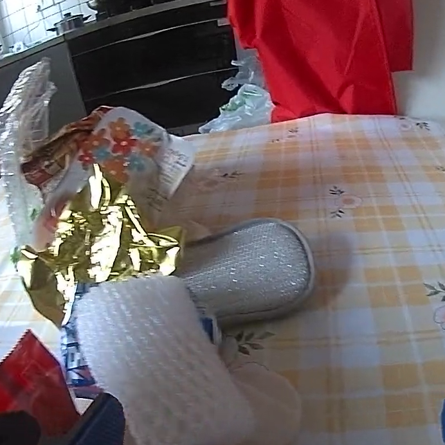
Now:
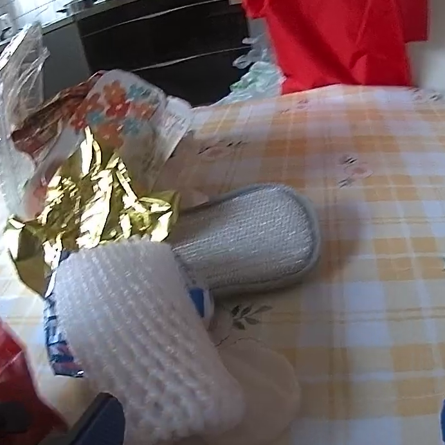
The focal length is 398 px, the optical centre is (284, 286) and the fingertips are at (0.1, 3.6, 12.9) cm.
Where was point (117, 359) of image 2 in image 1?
[143, 384]
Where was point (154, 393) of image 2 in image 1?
[177, 413]
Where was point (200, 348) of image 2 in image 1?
[215, 373]
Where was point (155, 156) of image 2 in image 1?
[160, 192]
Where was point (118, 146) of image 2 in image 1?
[124, 181]
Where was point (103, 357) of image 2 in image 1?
[130, 382]
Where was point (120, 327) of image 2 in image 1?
[143, 356]
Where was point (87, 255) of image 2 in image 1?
[108, 290]
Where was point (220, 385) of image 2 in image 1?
[233, 404]
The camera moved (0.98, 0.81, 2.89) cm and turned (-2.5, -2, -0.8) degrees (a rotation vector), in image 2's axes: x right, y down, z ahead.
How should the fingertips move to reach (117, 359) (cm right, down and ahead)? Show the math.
Match in image 1: (143, 384)
Lens distortion: large, but it mostly cancels out here
Without the rotation = (143, 384) rotated by (2.5, 2, 0.8) degrees = (159, 363)
Parallax in x = 159 - 117 = 42 px
Pixels from centre = 159 - 284 = -125 px
Depth = (focal length × move right - pixels from centre × move ahead) / parallax = (398 × 0.98 - (-125) × 2.89) / 42 = (390.04 - (-361.25)) / 42 = 751.29 / 42 = 17.9 cm
Right of the camera ≈ -8.2 cm
Down from the camera ≈ 3.5 cm
Offset = (right, down, depth) - fingertips = (-8.2, 3.5, 17.9) - (0.1, 3.6, 12.9) = (-8.3, -0.1, 5.0) cm
Is that point where the fingertips would close? no
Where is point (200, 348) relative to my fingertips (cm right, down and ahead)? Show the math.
Match in image 1: (215, 373)
Lens distortion: small
Without the rotation = (215, 373) rotated by (2.5, 2, 0.8) degrees = (229, 354)
Parallax in x = 229 - 200 = 29 px
Pixels from centre = 229 - 284 = -55 px
Depth = (focal length × move right - pixels from centre × move ahead) / parallax = (398 × 0.98 - (-55) × 2.89) / 29 = (390.04 - (-158.95)) / 29 = 548.99 / 29 = 18.9 cm
Right of the camera = (x - centre x) × depth / focal length = (200 - 284) × 18.9 / 398 = -4.0 cm
Down from the camera = (y - centre y) × depth / focal length = (348 - 286) × 18.9 / 398 = 2.9 cm
Offset = (right, down, depth) - fingertips = (-4.0, 2.9, 18.9) - (0.1, 3.6, 12.9) = (-4.1, -0.7, 6.0) cm
Is that point where the fingertips would close? no
